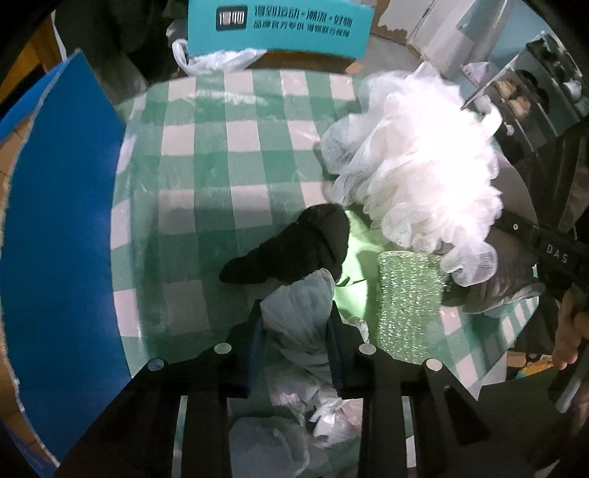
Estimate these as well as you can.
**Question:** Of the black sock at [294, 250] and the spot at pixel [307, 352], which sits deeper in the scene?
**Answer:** the black sock at [294, 250]

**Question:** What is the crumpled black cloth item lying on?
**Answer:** It is lying on a checked tablecloth.

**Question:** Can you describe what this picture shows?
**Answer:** A gripper reaches over a table covered with a checked cloth, where a mesh puff, a black cloth item, a sparkly green sponge-like pad and some crumpled pale pieces lie near boxes.

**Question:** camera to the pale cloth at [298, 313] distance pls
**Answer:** 9.9 cm

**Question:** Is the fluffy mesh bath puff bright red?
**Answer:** No, the mesh puff is white.

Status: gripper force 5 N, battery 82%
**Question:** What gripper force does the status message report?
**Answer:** 5 N

